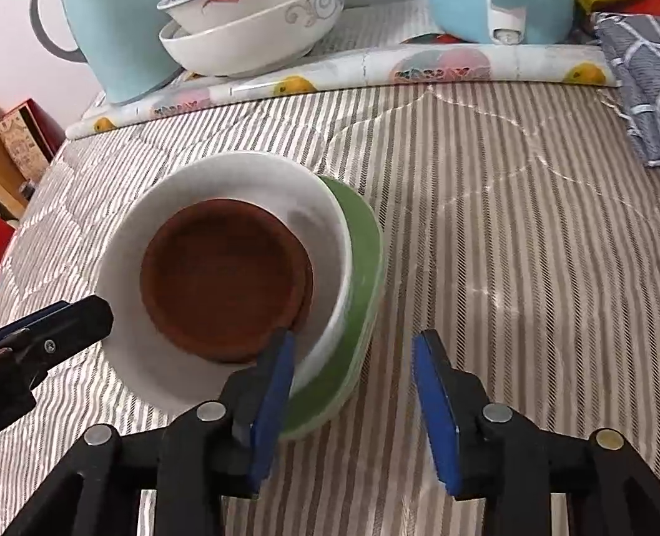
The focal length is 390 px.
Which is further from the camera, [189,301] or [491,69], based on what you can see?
[491,69]

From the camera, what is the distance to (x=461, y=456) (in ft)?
0.216

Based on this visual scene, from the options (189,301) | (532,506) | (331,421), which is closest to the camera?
(532,506)

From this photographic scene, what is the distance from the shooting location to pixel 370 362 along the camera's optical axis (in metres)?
0.192

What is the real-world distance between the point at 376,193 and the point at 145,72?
13.13 inches

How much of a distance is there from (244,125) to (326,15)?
0.123 metres

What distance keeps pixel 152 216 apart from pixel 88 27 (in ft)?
1.088

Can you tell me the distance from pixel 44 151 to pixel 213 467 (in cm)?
86.7

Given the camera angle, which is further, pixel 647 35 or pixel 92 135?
pixel 92 135

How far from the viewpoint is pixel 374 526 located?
15.2 cm

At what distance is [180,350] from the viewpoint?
0.164 meters

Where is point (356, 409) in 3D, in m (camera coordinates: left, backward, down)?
(-0.013, -0.182, 0.071)

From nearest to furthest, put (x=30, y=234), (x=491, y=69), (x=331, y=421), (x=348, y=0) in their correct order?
(x=331, y=421) → (x=491, y=69) → (x=30, y=234) → (x=348, y=0)

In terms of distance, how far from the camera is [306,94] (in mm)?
309

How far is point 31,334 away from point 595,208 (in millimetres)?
293

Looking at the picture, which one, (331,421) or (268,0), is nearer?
(331,421)

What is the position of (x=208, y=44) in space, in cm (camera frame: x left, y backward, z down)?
(10.5, -27.2, -18.5)

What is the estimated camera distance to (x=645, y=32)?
173 millimetres

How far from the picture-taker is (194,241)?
166 mm

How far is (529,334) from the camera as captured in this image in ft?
0.577

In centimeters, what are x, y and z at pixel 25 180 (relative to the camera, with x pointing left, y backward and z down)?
(68.0, -64.0, -17.8)

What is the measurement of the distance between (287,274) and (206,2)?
253mm

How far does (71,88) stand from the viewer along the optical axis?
0.546m
